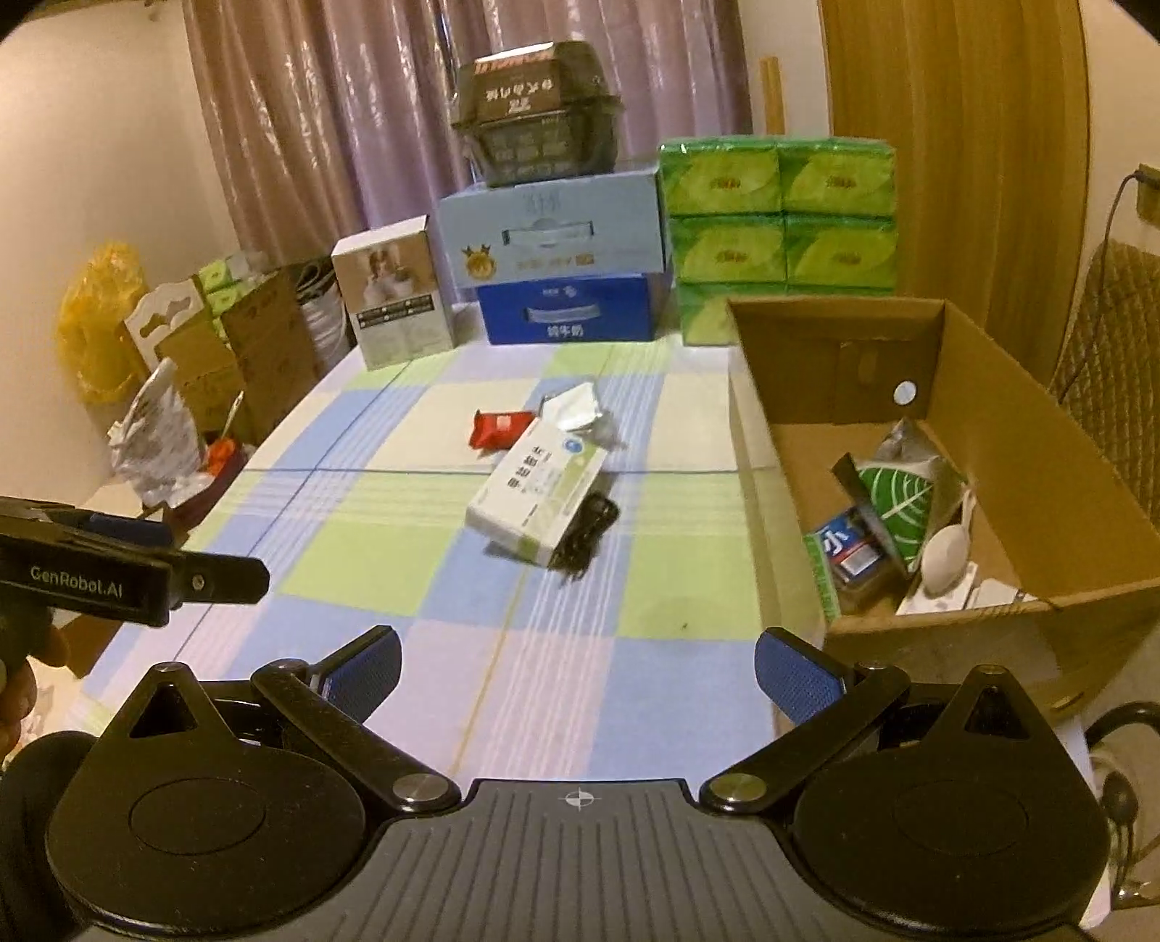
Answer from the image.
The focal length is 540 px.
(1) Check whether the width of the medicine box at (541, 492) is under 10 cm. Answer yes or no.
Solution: yes
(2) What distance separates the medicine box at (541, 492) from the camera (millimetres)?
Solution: 410 mm
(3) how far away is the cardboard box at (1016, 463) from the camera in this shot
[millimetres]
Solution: 302 mm
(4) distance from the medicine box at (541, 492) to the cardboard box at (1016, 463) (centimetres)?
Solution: 36.6 cm
